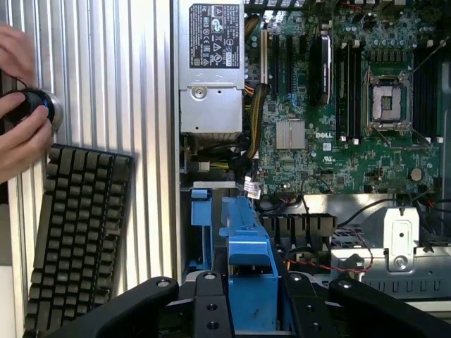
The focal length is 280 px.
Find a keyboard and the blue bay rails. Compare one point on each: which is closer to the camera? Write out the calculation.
Keyboard: pixel (78, 232), depth ≈ 42.2 cm
Blue bay rails: pixel (200, 210), depth ≈ 29.6 cm
Compare the depths: 29.6 < 42.2
Answer: blue bay rails
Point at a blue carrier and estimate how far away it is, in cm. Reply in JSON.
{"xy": [249, 271], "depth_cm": 11.8}
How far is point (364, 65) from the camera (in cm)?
43.2
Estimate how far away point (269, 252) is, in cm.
12.3
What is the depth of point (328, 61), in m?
0.361
